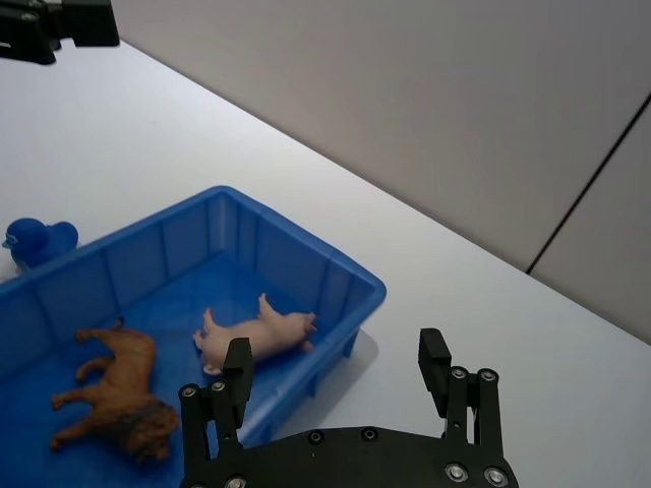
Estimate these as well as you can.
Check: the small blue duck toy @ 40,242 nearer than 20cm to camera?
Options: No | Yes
No
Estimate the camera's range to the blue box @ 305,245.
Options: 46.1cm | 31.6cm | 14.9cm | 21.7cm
31.6cm
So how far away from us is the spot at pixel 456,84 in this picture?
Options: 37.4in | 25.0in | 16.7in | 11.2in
16.7in
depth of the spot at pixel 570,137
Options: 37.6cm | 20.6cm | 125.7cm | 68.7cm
37.6cm
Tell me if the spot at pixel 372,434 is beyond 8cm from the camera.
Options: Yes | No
Yes
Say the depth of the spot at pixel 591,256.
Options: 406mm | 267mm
406mm
